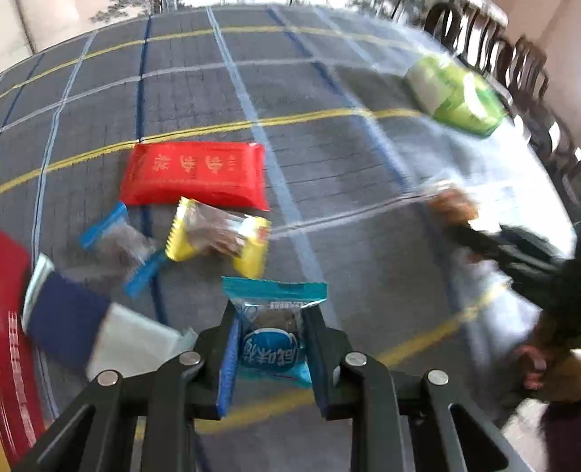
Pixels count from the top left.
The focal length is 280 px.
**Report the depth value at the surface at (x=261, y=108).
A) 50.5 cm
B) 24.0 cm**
B

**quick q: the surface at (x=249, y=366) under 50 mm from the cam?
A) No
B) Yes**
A

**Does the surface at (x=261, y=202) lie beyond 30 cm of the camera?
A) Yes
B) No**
B

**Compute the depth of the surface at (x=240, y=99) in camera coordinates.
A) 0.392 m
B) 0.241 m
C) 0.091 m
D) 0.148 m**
B

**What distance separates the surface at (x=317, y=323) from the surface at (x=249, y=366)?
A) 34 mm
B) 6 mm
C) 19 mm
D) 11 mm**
A

